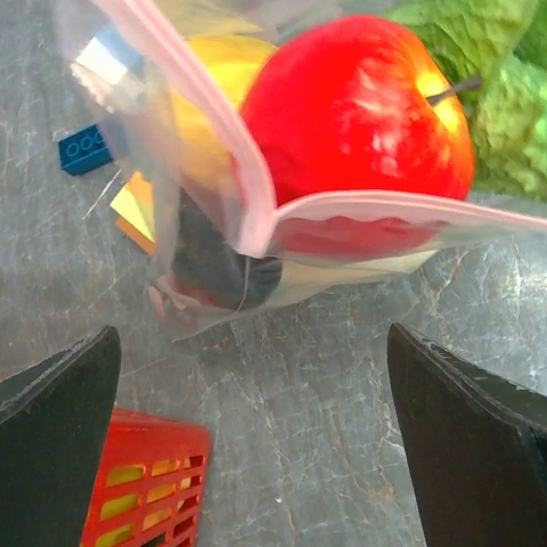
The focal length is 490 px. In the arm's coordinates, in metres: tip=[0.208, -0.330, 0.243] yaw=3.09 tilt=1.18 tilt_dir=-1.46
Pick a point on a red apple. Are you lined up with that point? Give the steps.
Red apple: pixel (356, 128)
Spot straight below the gripper: (370, 377)
Offset right in the picture ≈ 0.037 m, ignoring height (the point only appears left of the landing spot because of the viewpoint)
Offset up in the picture ≈ 0.055 m
Picture right, in the arm's axes = (cos(yaw), sin(yaw)) = (cos(3.09), sin(3.09)) = (-0.999, 0.052)
Picture up, in the arm's axes = (-sin(yaw), cos(yaw)) = (-0.052, -0.999)
Move = offset right * picture right + offset up * picture up = 0.037 * (-0.999, 0.052) + 0.055 * (-0.052, -0.999) = (-0.040, -0.053) m
Target = tip + move = (0.208, -0.330) + (-0.040, -0.053) = (0.168, -0.383) m
Length of the move = sqrt((-0.040)^2 + (-0.053)^2) = 0.066 m
Lined up (within 0.02 m)? 0.066 >= 0.02, so no
